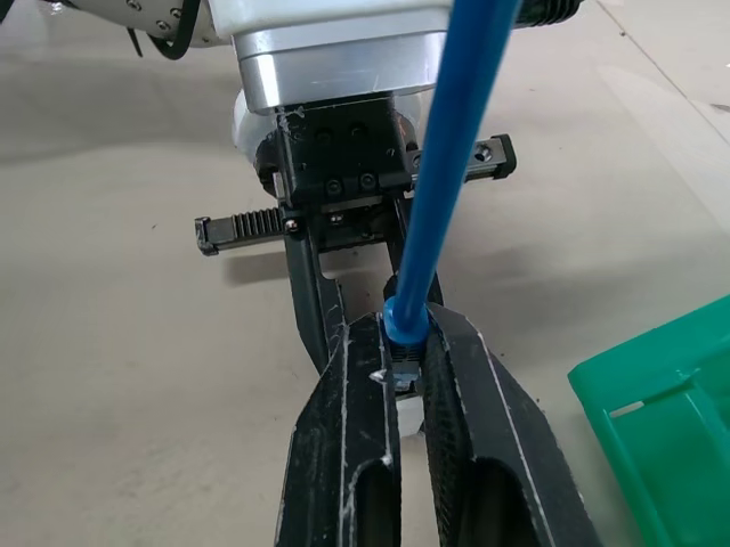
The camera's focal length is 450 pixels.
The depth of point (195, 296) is 16.1 cm.
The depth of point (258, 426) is 13.9 cm.
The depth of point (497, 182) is 19.8 cm.
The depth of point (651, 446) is 11.2 cm.
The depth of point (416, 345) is 8.5 cm.
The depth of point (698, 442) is 10.6 cm.
